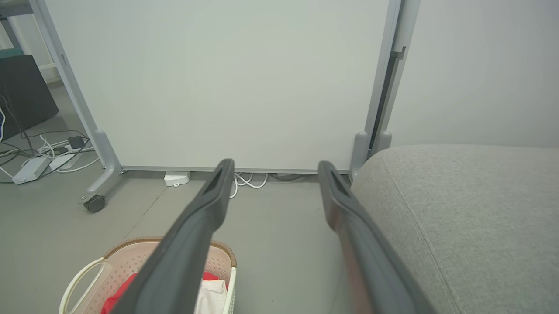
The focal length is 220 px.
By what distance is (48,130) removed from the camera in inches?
54.75

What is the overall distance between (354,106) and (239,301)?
2.071ft

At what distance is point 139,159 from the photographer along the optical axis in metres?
0.847

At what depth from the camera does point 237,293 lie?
0.522 meters

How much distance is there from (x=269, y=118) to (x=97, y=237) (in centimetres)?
67.9

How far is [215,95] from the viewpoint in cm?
68.6

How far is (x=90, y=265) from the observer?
0.409 meters

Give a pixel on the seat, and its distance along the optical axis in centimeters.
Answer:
(471, 209), 25.8 centimeters

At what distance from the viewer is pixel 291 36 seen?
0.582 metres

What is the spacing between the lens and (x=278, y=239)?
0.653 metres

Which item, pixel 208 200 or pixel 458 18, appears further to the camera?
pixel 458 18

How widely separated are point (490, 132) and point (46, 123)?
8.382 feet

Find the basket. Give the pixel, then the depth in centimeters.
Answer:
(131,257), 48.0 centimeters

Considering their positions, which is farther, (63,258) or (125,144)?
(125,144)

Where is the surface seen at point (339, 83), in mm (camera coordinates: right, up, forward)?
(184, 217, 641)

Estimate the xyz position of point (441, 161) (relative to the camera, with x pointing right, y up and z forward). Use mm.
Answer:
(278, -9, 356)

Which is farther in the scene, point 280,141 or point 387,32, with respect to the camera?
point 280,141

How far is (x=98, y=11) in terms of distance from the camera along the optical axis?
57.6 cm

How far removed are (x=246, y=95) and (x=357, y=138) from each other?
0.400m
